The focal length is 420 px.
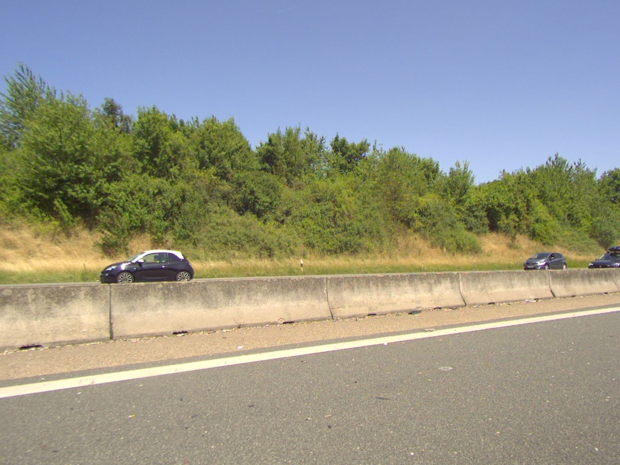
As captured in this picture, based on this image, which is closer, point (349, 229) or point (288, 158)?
point (349, 229)

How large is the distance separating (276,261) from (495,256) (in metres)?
26.5

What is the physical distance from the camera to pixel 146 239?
89.9ft

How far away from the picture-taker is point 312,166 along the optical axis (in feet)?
164

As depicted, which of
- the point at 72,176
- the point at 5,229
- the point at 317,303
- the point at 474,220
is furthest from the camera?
the point at 474,220

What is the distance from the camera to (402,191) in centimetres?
4517

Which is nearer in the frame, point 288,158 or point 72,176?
point 72,176

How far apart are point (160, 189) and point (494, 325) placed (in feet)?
89.1

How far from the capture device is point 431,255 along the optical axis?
40.0 meters

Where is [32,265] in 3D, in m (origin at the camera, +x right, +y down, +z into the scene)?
(-13.65, 1.57, 20.46)

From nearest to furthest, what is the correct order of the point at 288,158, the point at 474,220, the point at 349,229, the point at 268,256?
1. the point at 268,256
2. the point at 349,229
3. the point at 288,158
4. the point at 474,220

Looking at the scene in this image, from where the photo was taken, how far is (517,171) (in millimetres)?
57123

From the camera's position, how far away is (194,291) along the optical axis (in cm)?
698

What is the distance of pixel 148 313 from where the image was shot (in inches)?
260

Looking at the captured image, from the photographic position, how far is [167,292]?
6.77 metres

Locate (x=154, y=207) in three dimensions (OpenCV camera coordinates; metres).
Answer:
(-10.87, -1.68, 29.29)

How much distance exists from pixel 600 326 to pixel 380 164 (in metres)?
35.7

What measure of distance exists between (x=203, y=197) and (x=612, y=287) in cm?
2590

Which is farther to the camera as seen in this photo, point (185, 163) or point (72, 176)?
point (185, 163)

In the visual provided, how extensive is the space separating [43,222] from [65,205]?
2.28 metres

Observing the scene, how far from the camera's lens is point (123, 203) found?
27.4 meters

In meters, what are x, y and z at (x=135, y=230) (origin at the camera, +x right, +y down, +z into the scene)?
(-11.65, -0.10, 28.00)

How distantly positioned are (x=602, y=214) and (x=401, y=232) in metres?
42.8
